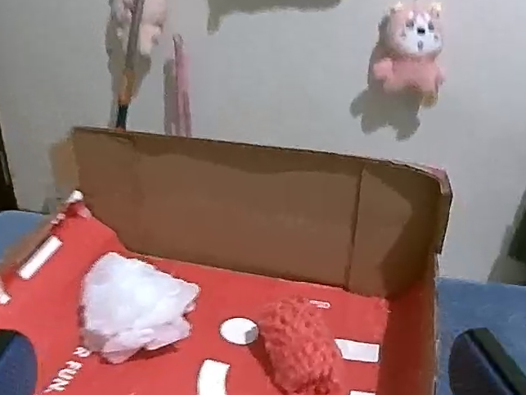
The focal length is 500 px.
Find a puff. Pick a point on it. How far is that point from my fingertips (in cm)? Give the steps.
Where the fingertips would meet: at (245, 328), depth ≈ 12.9 cm
Puff: at (137, 305), depth ≈ 36.9 cm
Forward = object depth - fingertip depth = 36.9 - 12.9 = 24.0 cm
Right of the fingertips ≈ -8.0 cm
Down from the fingertips ≈ 5.1 cm
Total distance = √(forward² + right² + down²) = √(24.0² + (-8.0)² + 5.1²) = 25.8 cm
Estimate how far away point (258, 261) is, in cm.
47.9
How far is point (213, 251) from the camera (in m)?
0.491
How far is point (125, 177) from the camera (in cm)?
48.2
